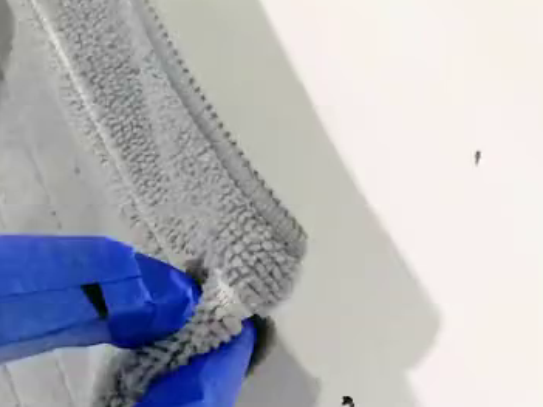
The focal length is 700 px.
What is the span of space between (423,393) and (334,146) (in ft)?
0.240

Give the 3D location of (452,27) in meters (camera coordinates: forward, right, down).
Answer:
(0.183, 0.047, -0.045)

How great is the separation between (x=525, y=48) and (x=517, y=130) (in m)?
0.020

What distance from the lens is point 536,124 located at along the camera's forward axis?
6.81 inches

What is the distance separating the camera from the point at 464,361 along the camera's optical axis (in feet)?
0.596

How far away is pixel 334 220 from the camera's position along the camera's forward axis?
0.199m

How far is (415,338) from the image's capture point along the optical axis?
188 mm

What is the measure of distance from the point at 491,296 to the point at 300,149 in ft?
0.221

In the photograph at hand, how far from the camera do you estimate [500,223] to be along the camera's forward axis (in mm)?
177

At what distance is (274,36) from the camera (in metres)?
0.208

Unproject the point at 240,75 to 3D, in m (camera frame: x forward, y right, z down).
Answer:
(0.212, -0.009, -0.038)

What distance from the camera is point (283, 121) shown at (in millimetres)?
206

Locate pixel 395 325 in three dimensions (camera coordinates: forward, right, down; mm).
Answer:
(191, 34, 34)

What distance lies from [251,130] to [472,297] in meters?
0.081

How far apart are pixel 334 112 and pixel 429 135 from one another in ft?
0.093

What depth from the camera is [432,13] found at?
18.6 cm

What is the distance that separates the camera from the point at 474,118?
7.10 inches

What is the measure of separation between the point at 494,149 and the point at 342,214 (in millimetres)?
45
